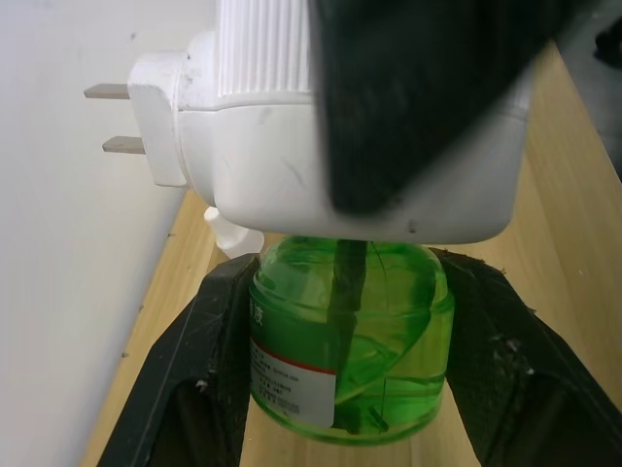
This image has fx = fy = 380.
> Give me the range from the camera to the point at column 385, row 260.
7.1 centimetres
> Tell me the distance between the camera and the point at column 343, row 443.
7.1 centimetres
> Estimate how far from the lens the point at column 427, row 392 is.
7.2 centimetres
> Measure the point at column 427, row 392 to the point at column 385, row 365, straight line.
1.2 centimetres
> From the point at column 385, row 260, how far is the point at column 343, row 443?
3.5 centimetres
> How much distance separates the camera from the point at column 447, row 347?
7.5 centimetres
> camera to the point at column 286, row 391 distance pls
7.0 centimetres
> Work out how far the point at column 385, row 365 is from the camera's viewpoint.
6.8 centimetres
